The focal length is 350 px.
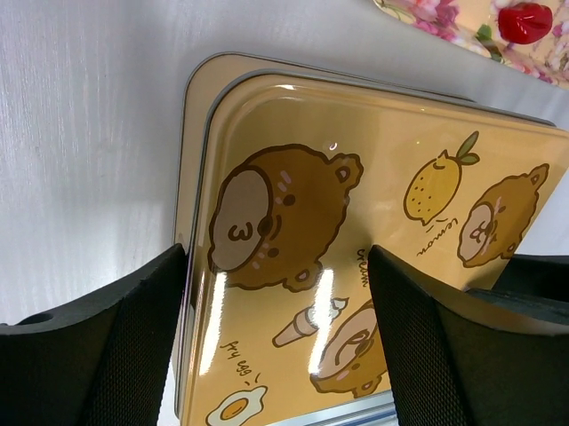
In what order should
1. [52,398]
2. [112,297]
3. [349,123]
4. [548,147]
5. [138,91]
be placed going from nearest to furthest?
[52,398] → [112,297] → [349,123] → [138,91] → [548,147]

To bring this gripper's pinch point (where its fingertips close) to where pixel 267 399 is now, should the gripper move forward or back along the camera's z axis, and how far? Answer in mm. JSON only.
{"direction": "forward", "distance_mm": 27}

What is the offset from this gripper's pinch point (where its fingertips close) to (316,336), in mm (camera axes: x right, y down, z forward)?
(18, 40, 16)

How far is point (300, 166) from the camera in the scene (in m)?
0.114

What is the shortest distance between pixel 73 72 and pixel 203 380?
0.132m

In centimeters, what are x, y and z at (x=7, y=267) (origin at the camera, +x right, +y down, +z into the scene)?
(-12.2, 2.3, 15.1)

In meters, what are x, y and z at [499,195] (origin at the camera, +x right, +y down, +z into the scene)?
(0.102, -0.009, 0.165)

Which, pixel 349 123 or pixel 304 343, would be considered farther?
pixel 304 343

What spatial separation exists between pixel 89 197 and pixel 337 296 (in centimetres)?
11.6

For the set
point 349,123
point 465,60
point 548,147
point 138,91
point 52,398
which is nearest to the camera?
point 52,398

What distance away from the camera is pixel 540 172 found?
16.9 cm

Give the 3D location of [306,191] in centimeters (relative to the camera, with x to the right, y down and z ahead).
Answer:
(0.7, -0.8, 12.0)

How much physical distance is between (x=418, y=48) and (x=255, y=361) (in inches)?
6.70

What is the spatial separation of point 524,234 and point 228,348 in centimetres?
17.1

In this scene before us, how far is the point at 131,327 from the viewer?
0.290 ft

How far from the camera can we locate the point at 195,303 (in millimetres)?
129

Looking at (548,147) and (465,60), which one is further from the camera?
(465,60)

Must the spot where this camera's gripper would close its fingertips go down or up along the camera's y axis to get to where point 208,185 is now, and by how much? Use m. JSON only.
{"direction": "up", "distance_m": 0.027}

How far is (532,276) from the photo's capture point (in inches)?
8.43

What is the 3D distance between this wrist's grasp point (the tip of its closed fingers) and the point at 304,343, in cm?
4.6

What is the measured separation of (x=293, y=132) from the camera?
107mm

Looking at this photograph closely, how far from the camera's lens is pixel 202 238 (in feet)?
0.378

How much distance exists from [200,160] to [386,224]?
80mm

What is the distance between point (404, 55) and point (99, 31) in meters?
0.135

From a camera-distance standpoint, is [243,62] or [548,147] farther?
[548,147]

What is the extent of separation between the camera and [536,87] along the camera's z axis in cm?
21.9

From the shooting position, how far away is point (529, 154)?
158mm
